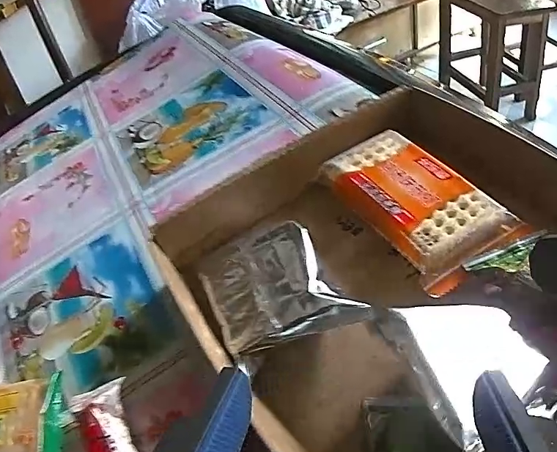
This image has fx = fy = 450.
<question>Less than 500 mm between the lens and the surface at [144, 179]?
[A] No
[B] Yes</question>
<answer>[B]</answer>
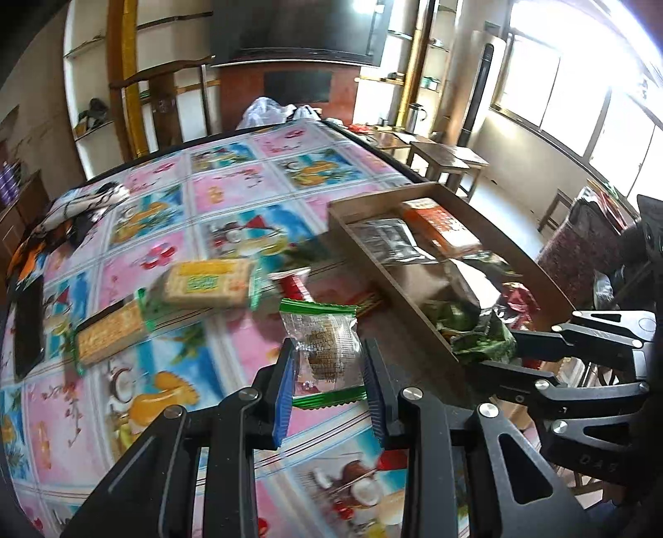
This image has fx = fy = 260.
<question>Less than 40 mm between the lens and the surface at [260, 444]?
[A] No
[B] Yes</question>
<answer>[A]</answer>
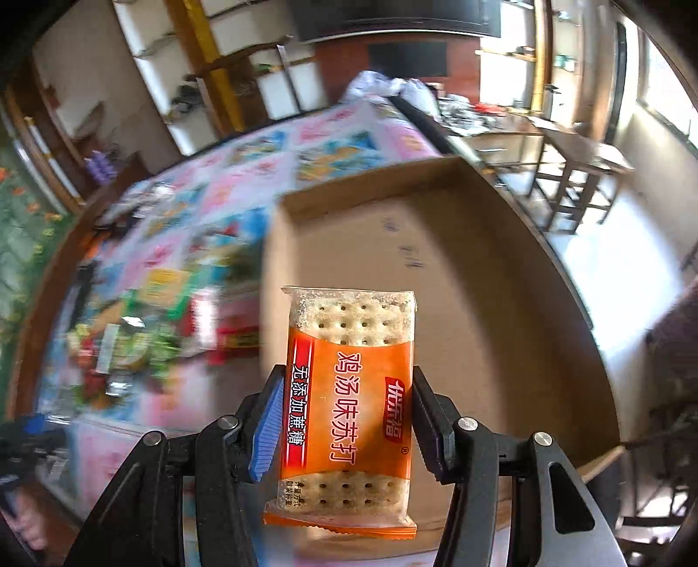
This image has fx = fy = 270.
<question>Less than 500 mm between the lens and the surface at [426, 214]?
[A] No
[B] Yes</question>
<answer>[B]</answer>
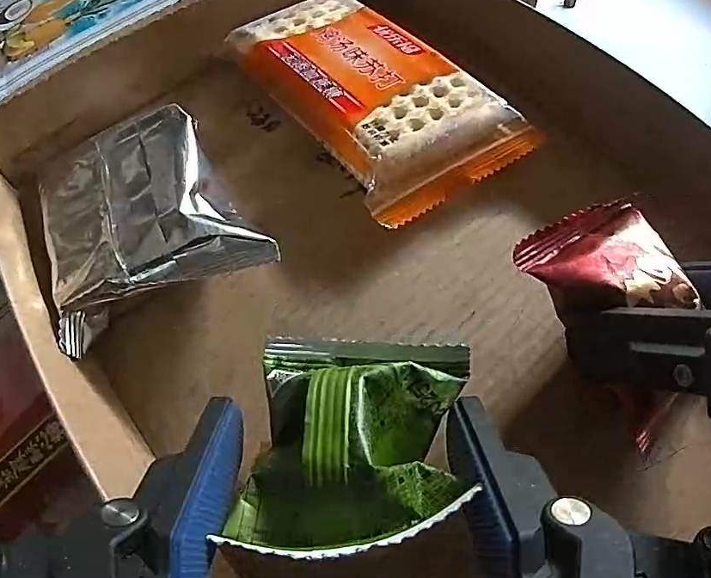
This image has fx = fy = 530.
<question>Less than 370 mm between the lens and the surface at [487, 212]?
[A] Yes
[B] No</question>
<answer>[A]</answer>
